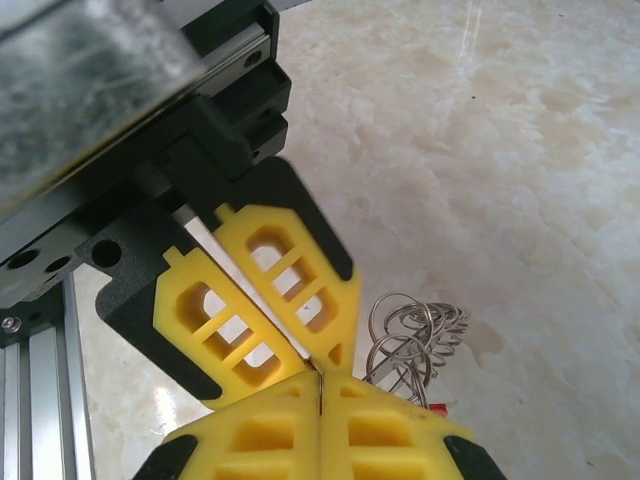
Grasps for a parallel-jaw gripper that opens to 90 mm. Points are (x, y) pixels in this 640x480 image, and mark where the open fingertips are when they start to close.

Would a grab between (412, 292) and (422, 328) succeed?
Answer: Yes

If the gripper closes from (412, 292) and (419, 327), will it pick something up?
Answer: Yes

